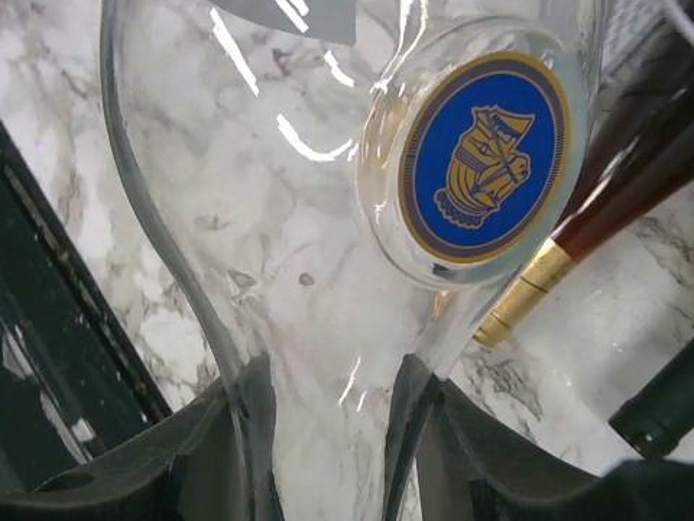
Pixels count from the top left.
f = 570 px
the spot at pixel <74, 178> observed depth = 42.6 centimeters.
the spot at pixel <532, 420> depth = 32.3 centimeters.
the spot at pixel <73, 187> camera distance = 42.6 centimeters.
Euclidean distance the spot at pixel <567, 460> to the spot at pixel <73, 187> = 38.6 centimeters.
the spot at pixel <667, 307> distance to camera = 30.4 centimeters.
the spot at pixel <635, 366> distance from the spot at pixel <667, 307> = 3.7 centimeters.
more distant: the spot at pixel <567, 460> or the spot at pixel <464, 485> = The spot at pixel <567, 460>.
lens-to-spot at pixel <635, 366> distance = 30.7 centimeters.
